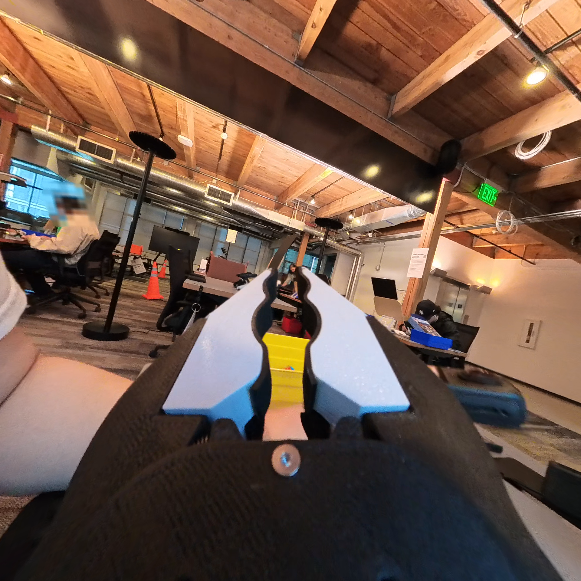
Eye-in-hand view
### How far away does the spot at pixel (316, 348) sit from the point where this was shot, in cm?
8.2 centimetres

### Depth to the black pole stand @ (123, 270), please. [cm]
229.7 centimetres

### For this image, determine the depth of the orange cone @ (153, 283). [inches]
180.2 inches

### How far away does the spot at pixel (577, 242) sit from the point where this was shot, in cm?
463.9 centimetres

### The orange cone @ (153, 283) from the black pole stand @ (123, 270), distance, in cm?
249.4 centimetres

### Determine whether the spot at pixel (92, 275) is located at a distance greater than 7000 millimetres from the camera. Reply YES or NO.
NO

